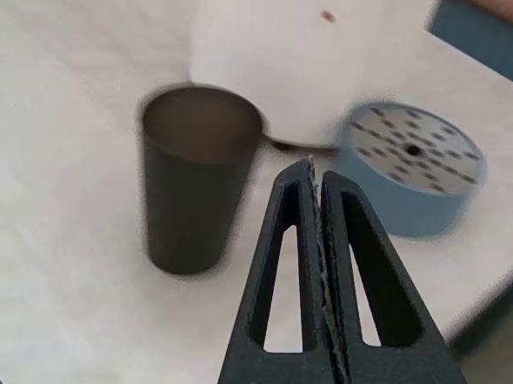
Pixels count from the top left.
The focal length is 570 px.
Question: Does the width of the cup @ (200, 122) exceed 10 cm? Reply YES or NO.
Answer: NO

Question: What's the depth of the cup @ (200, 122) in this frame? Tell me briefly.
Answer: The cup @ (200, 122) sits 36.7 cm from the camera.

Question: The length of the cup @ (200, 122) is what? Tell me briefly.
Answer: A ruler laid along the cup @ (200, 122) would read about 12.4 cm.

